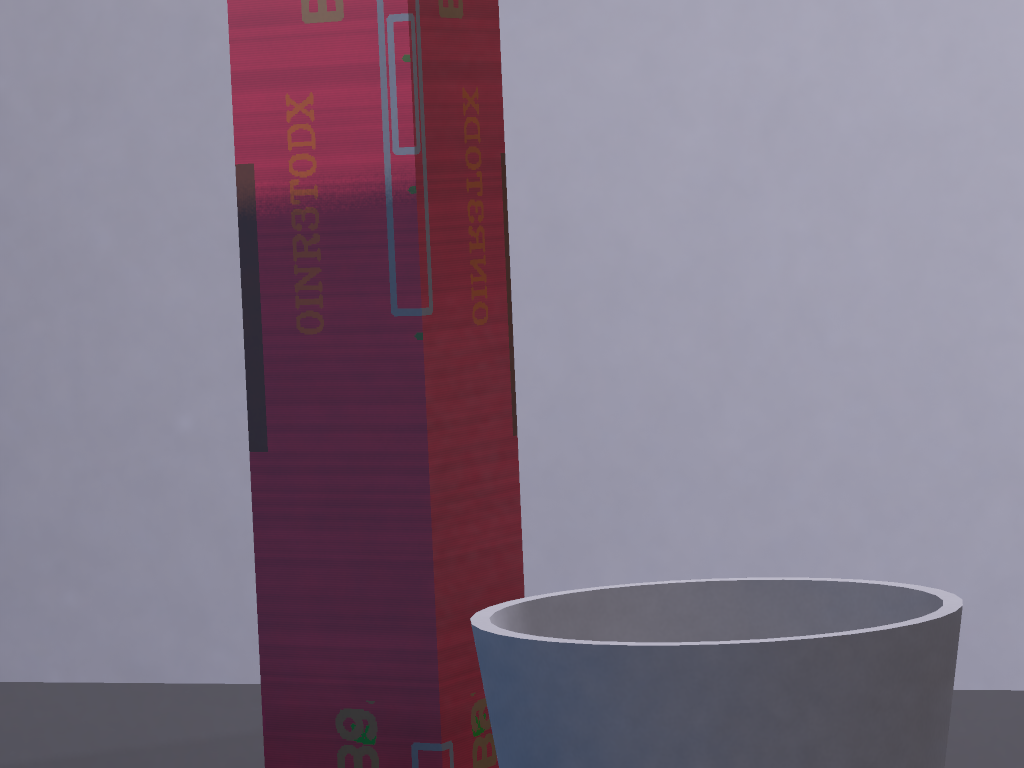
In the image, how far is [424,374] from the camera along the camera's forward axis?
696 mm

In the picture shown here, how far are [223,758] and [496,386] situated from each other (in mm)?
190

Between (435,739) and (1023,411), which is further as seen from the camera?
(1023,411)

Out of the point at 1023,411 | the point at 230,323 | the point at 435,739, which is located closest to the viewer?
the point at 435,739

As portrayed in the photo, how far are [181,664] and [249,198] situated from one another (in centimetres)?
270.4

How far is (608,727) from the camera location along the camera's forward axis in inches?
19.24

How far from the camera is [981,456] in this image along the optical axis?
3024 millimetres

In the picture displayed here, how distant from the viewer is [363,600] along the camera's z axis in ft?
2.32

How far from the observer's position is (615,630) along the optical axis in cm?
55.0

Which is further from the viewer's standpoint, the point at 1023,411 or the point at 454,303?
the point at 1023,411

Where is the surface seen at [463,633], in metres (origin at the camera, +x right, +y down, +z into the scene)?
(-0.010, 0.053, 0.709)

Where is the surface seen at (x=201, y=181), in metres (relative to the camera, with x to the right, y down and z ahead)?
(-0.310, -0.202, 3.331)

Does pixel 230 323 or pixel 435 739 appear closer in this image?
pixel 435 739

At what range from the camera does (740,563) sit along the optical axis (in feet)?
10.26

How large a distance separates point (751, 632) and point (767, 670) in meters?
0.07

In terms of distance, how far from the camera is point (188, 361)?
3.35 m

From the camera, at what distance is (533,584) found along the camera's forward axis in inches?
126.61

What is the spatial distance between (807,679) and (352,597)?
0.24 metres

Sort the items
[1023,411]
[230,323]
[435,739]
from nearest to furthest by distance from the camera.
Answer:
1. [435,739]
2. [1023,411]
3. [230,323]

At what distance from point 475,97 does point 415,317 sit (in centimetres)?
5.3

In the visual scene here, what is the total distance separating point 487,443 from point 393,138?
7.1 centimetres

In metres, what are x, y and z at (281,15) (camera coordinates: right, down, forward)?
(-0.049, -0.078, 0.706)

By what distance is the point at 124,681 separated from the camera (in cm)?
341.2
